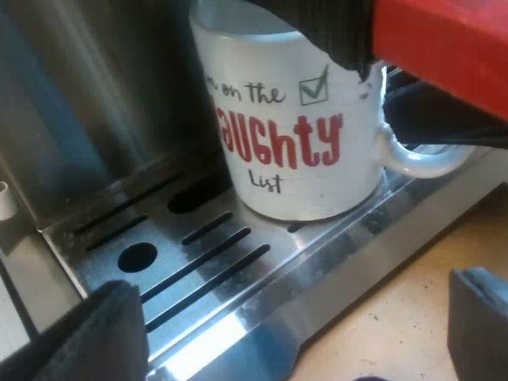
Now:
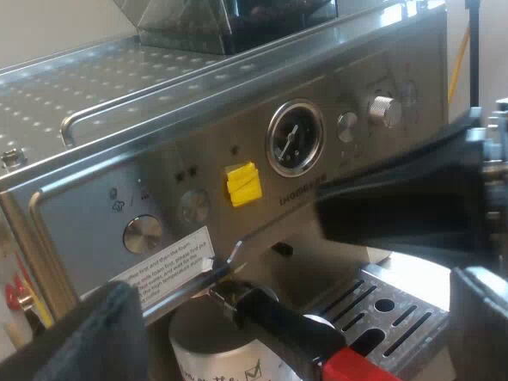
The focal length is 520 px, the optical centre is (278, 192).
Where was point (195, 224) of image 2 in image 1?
out of view
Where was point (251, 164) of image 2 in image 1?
out of view
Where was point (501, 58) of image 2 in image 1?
out of view
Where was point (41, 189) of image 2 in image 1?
out of view
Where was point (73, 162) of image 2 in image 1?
out of view
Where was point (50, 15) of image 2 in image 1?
out of view
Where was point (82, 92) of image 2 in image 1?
out of view
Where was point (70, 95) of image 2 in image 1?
out of view
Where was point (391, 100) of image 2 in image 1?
out of view
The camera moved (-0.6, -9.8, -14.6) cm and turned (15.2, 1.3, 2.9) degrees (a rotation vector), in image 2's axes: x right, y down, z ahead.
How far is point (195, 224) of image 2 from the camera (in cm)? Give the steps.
Match in image 1: out of view, so can't triangulate
Depth ≈ 25.8 cm
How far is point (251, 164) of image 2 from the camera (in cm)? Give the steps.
Match in image 1: out of view, so can't triangulate
Depth ≈ 26.9 cm
